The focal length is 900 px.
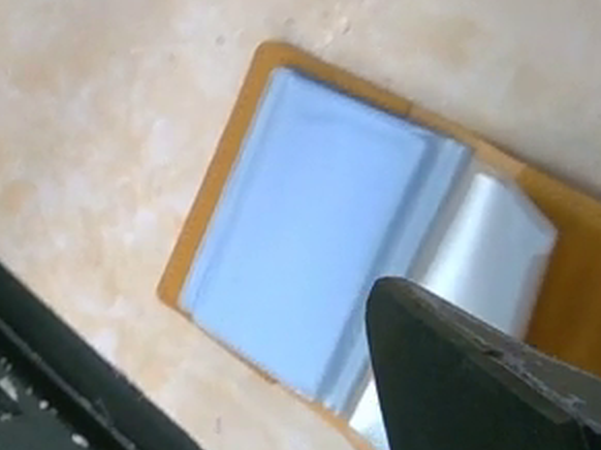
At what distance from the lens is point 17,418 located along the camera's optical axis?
0.379 metres

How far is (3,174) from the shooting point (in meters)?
0.379

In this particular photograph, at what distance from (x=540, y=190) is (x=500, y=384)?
0.534ft

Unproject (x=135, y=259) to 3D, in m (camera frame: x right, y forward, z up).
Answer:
(-0.065, 0.344, -0.013)

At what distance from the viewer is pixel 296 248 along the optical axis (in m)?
0.299

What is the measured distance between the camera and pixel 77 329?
360 mm

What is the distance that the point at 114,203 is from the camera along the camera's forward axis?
13.72 inches

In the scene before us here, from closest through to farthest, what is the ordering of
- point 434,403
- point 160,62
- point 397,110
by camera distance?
1. point 434,403
2. point 397,110
3. point 160,62

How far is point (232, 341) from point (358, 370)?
0.046m

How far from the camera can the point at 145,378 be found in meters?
0.344

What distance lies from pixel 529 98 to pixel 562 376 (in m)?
0.176

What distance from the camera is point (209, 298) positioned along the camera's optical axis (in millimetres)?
317

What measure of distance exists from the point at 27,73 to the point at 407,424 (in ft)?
0.932

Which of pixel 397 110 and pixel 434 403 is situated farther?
pixel 397 110

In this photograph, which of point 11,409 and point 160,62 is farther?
point 11,409

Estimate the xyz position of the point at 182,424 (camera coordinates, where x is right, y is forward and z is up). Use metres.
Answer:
(-0.045, 0.336, -0.074)

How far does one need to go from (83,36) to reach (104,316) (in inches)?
4.50

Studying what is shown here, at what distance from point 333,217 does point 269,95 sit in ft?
0.153

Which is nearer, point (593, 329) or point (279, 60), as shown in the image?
point (593, 329)

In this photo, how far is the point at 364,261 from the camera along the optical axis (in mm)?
289

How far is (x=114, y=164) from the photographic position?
34.8 centimetres

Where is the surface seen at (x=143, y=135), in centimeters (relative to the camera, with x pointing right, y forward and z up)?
(-6.1, 34.0, 3.5)

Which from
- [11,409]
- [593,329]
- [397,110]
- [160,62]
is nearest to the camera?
[593,329]
